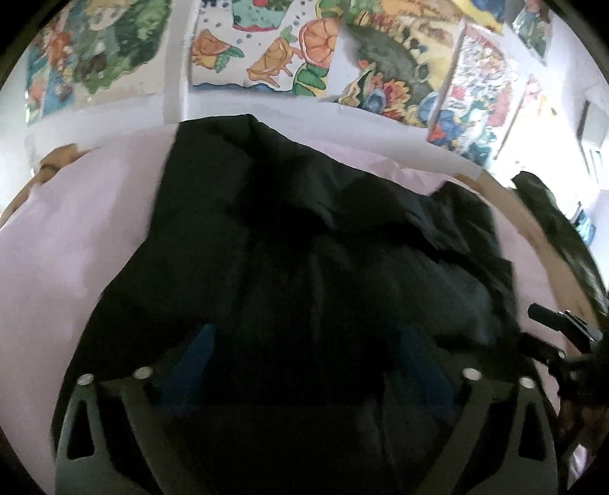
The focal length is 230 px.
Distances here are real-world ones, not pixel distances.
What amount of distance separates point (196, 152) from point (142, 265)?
0.472ft

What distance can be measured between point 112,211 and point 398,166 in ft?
1.607

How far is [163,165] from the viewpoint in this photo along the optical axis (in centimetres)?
23.2

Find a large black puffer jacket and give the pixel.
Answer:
(305, 244)

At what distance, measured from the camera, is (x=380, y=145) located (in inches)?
18.81

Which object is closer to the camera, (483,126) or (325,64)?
(325,64)

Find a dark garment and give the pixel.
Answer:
(552, 213)

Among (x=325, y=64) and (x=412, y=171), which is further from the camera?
(x=412, y=171)

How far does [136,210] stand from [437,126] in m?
0.624

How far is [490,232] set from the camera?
11.25 inches

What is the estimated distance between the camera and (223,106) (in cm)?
35.5

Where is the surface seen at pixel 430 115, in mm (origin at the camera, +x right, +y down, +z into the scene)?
(295, -334, 422)

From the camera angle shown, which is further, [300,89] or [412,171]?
[412,171]

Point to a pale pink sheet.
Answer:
(69, 236)

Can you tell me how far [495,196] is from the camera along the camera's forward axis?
0.475m

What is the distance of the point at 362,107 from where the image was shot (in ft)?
1.335

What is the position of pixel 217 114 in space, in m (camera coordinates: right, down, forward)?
(-0.171, -0.273, 0.364)

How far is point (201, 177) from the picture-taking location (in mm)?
204

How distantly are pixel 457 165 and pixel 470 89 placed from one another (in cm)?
23.5

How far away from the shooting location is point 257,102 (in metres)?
0.364
